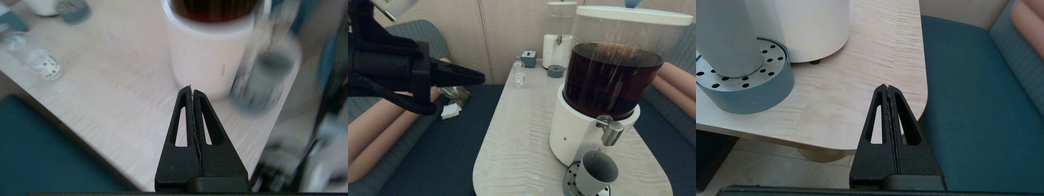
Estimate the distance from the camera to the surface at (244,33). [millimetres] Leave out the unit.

306

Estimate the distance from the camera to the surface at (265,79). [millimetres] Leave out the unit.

361

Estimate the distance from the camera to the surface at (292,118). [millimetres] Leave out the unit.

1185

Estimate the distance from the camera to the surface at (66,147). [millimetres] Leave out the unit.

809

